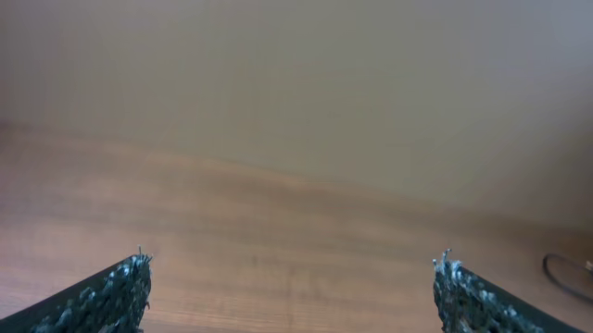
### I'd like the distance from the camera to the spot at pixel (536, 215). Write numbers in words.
seventy-five centimetres

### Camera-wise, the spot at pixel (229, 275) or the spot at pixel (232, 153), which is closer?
the spot at pixel (229, 275)

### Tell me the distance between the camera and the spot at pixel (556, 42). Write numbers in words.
fifty-eight centimetres

